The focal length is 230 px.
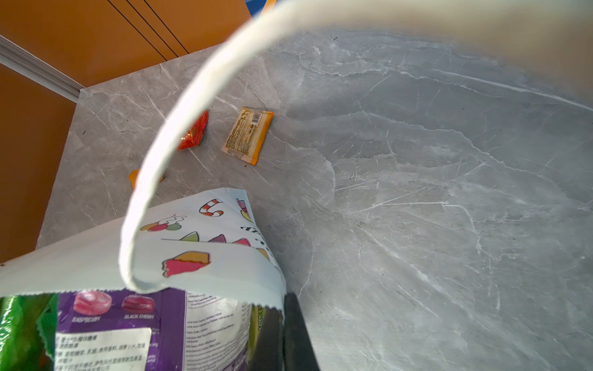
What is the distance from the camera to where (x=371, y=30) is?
0.436 m

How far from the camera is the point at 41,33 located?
1.630 ft

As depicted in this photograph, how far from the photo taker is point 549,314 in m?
0.284

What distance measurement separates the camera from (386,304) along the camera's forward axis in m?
0.324

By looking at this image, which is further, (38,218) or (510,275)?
(38,218)

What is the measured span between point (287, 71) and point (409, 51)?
22.6cm

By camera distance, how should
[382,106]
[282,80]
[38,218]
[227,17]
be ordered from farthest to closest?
[38,218]
[227,17]
[282,80]
[382,106]

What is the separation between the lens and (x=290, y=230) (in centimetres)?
38.0

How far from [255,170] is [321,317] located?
0.816 feet

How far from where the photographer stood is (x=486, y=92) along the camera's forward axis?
1.174 feet

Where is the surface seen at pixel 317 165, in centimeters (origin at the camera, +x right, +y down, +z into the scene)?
(3.5, -3.3, 39.6)

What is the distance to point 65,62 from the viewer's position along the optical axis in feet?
1.889

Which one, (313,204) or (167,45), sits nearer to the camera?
(313,204)

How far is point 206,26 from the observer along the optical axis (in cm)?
51.6

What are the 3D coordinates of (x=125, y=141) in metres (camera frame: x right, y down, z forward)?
(-0.426, -0.104, 0.537)

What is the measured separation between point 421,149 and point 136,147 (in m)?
0.601

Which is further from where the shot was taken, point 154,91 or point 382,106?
point 154,91

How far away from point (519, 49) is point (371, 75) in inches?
8.34

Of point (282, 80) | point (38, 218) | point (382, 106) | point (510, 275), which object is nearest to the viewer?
point (510, 275)

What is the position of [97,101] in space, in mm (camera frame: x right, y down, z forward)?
(-573, -226, 609)

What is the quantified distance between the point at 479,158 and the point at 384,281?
21.2 centimetres

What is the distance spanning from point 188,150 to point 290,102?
24.0 centimetres

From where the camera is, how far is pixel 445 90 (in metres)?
0.373
